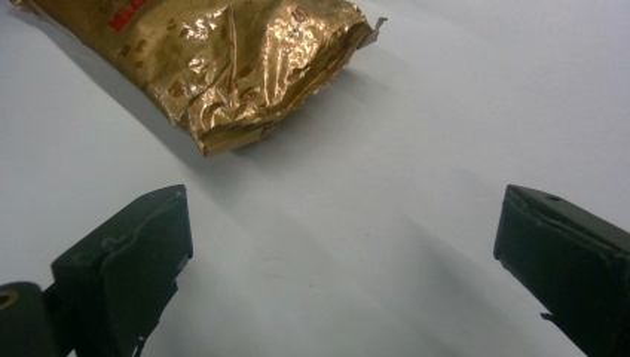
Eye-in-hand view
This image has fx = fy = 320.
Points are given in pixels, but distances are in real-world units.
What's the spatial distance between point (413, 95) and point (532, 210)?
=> The distance is about 9.8 centimetres.
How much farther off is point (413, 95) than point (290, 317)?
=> It's 4.5 centimetres farther away.
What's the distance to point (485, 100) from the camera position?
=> 16.0 centimetres.
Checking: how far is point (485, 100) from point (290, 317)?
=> I get 13.6 centimetres.
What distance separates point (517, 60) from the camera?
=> Somewhere near 17.2 centimetres.
